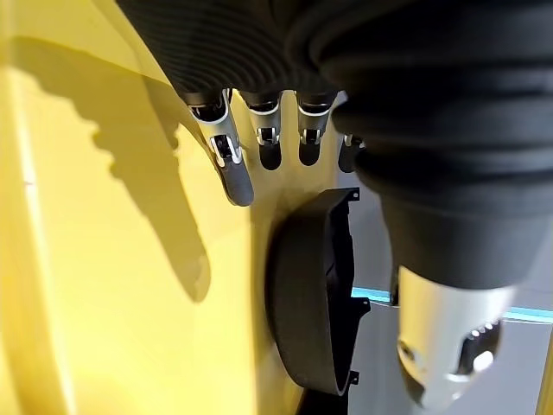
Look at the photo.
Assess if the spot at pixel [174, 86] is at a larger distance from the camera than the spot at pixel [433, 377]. Yep
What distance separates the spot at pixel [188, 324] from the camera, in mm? 162
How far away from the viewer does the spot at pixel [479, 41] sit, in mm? 39
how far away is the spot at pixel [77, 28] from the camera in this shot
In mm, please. 91
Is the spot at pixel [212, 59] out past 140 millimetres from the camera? Nope
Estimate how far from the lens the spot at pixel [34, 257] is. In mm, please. 87
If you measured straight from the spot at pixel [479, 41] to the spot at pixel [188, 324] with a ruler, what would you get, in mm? 172
